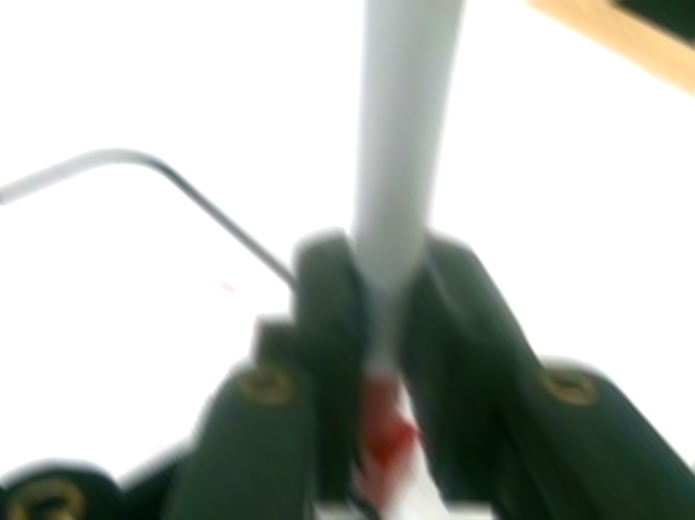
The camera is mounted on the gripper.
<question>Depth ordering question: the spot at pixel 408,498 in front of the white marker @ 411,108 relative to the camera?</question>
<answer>no</answer>
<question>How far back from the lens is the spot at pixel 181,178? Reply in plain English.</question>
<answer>It's 19.0 centimeters away.</answer>
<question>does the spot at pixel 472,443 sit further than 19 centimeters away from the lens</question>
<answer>no</answer>
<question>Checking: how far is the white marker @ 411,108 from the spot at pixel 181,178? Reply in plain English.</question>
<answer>Around 12.9 centimeters, point to point.</answer>
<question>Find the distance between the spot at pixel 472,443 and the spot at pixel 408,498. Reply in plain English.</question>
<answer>Close to 6.5 centimeters.</answer>
